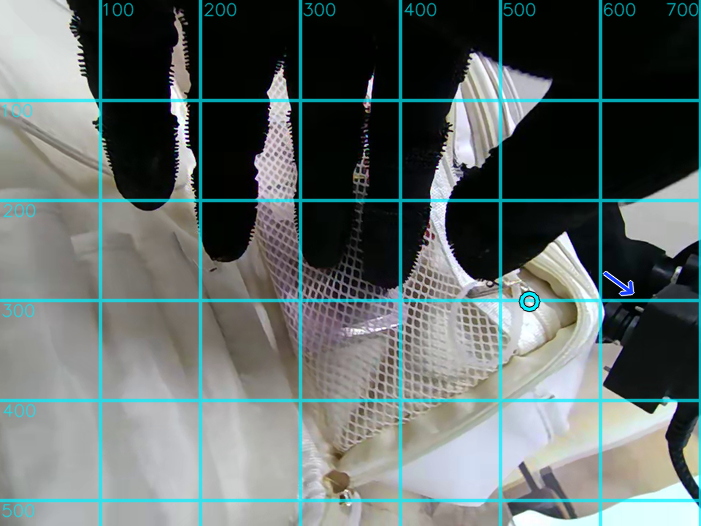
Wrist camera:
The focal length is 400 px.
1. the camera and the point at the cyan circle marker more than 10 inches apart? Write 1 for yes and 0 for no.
0
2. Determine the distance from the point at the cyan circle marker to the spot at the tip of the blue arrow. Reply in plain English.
That's roughly 3.1 inches.
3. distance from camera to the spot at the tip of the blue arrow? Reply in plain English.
It's 7.6 inches away.
